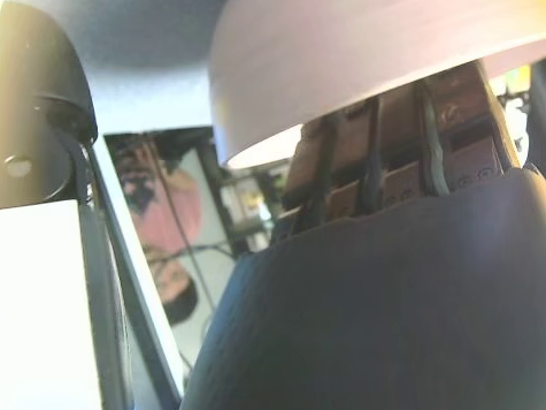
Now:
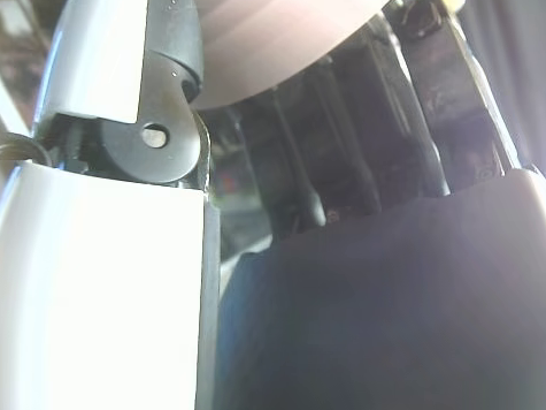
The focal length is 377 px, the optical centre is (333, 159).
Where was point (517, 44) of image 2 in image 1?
out of view
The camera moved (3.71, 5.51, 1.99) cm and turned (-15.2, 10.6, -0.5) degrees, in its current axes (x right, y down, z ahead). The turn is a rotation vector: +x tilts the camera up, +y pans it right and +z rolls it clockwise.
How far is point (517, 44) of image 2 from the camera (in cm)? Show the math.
Match in image 1: out of view, so can't triangulate
Estimated depth ≈ 80.4 cm
